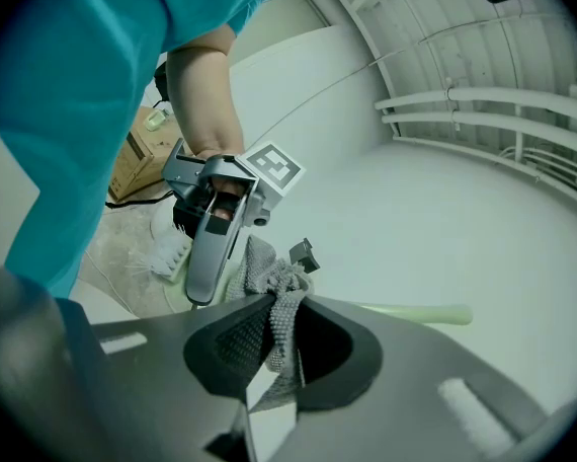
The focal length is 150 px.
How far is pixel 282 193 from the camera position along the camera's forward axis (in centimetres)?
15.7

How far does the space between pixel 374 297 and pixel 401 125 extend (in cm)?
192.5

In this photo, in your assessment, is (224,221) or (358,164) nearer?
(224,221)

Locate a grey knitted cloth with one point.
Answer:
[271, 320]

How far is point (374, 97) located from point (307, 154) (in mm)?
1094

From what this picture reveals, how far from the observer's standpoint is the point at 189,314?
0.066 m

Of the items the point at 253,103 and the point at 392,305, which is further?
the point at 253,103

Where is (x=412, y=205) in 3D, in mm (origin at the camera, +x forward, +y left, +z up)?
(765, -752, 145)

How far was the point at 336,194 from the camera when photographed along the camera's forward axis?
1256 millimetres

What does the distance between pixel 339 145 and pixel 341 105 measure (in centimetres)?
44.6

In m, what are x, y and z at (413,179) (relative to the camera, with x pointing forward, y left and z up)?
(0.892, -0.919, 0.361)

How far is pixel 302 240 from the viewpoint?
105.5cm

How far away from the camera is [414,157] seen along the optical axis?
1052mm

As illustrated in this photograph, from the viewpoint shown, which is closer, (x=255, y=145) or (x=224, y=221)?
(x=224, y=221)

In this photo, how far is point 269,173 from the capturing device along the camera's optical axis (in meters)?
0.157

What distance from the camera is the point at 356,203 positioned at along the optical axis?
3.429 ft

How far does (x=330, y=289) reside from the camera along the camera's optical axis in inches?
27.77

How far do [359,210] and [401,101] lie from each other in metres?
1.230
